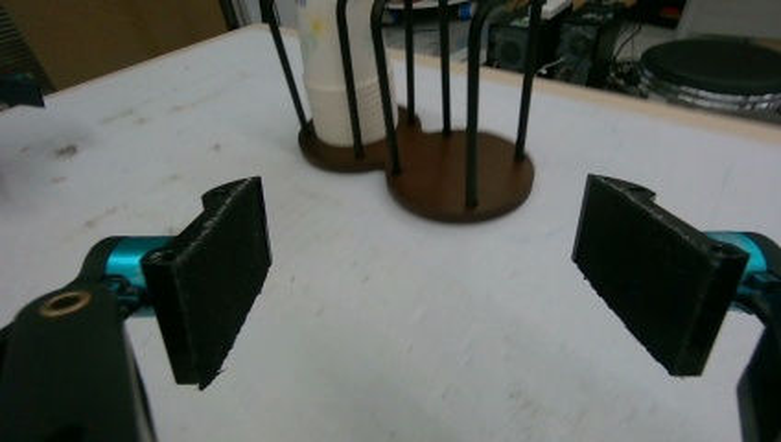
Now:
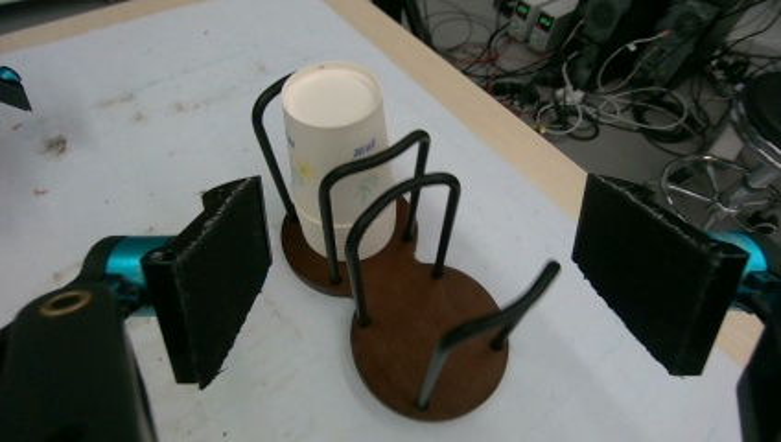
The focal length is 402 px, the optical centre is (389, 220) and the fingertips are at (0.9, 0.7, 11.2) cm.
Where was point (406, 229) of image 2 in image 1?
[409, 119]
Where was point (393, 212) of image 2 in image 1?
[395, 113]
